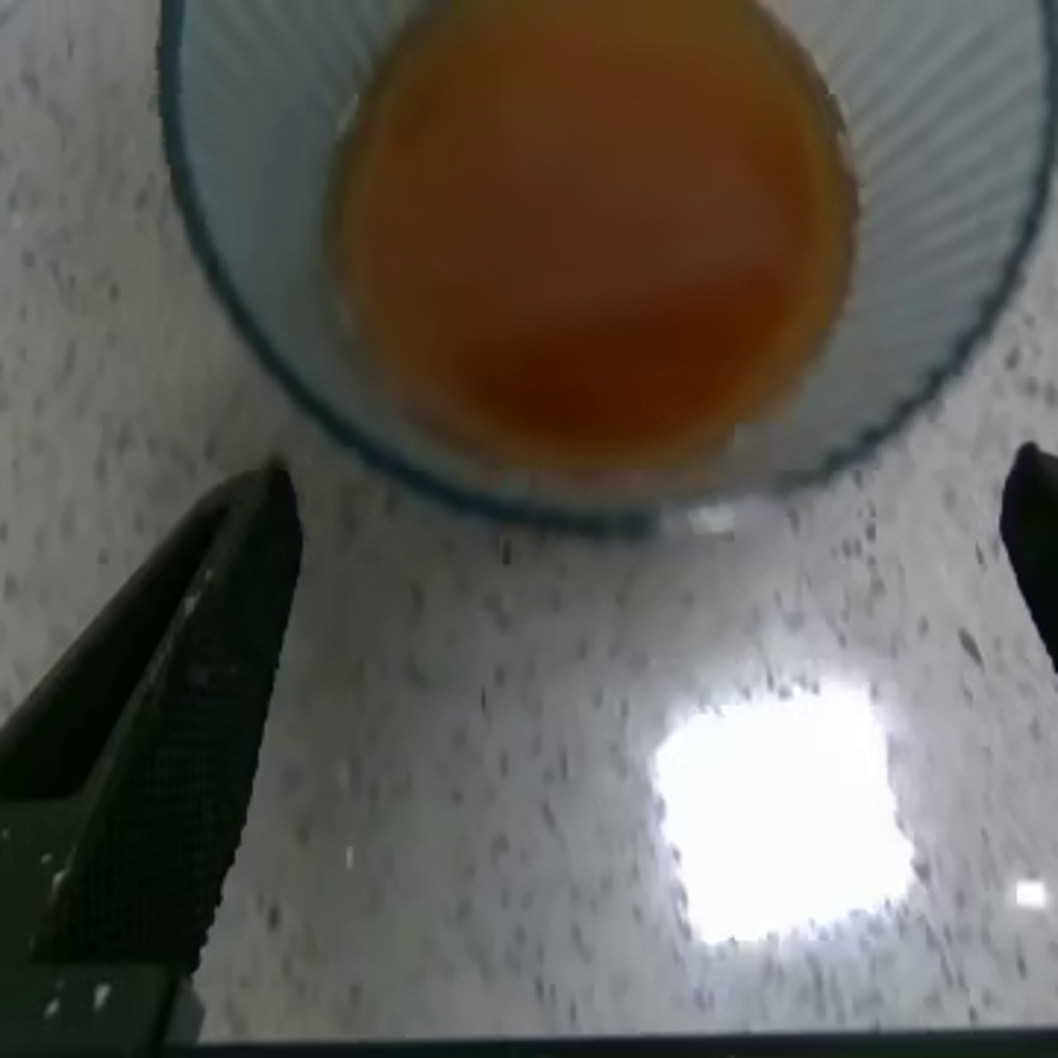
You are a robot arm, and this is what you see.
the bright light glare - width (mm) = 50
measured depth of the bright light glare (mm) = 201
